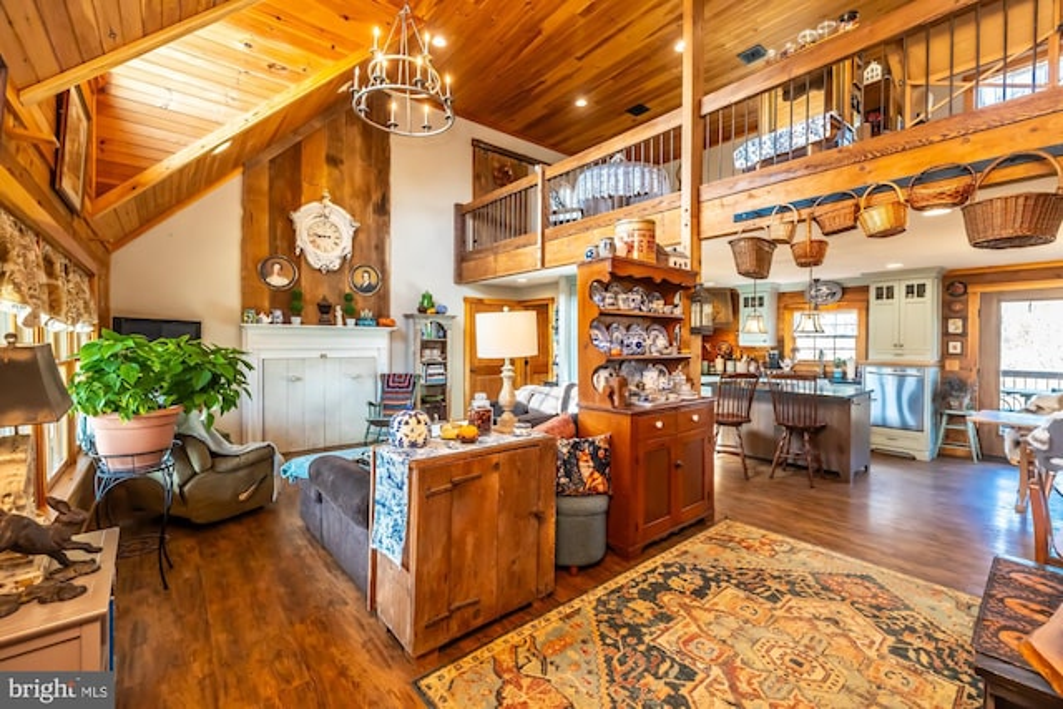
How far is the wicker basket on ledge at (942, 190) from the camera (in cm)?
239.5
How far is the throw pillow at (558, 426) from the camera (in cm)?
300.7
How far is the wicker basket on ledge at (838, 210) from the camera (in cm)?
282.4
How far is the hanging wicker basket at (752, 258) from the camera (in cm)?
299.2
